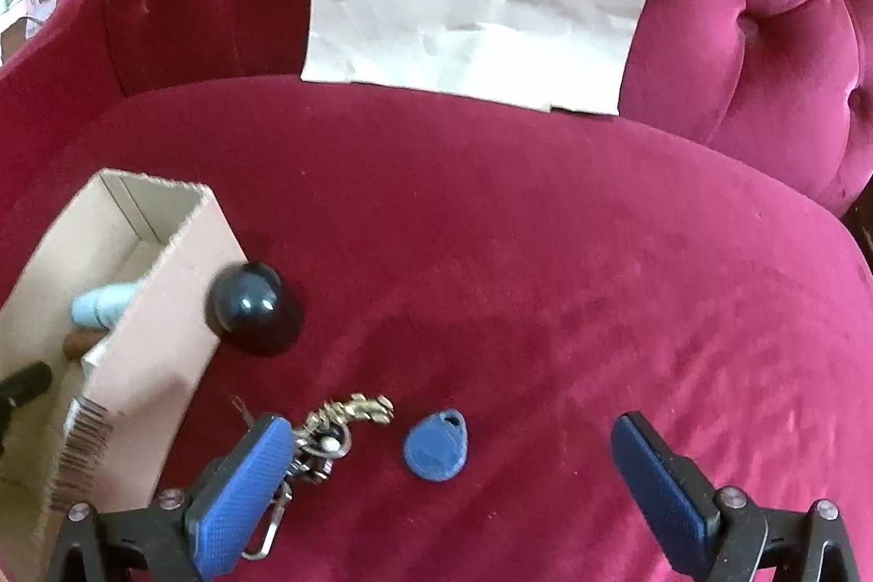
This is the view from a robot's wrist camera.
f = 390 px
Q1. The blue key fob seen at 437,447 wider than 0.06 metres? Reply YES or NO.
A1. NO

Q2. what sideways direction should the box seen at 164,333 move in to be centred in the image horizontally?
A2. right

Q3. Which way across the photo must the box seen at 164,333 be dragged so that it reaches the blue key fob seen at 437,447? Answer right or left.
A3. right

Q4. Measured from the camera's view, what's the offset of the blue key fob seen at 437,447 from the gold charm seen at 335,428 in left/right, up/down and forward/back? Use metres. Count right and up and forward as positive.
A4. 0.05, -0.01, 0.00

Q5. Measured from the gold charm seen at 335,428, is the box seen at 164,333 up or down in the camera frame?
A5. up

